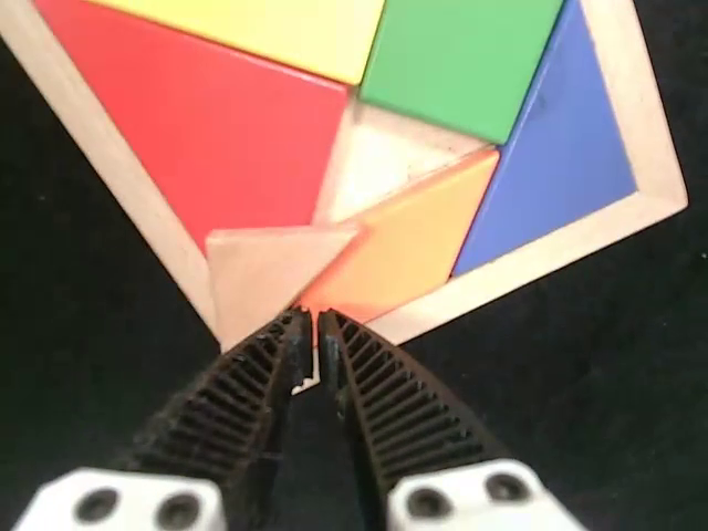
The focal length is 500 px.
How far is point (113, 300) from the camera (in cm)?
13.4
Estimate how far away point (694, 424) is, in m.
0.155
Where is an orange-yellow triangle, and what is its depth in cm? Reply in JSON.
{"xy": [402, 257], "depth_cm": 12.4}
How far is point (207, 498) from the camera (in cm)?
7.3
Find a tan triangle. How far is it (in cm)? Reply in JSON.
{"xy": [261, 268], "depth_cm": 12.2}
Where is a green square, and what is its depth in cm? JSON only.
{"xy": [454, 63], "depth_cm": 11.2}
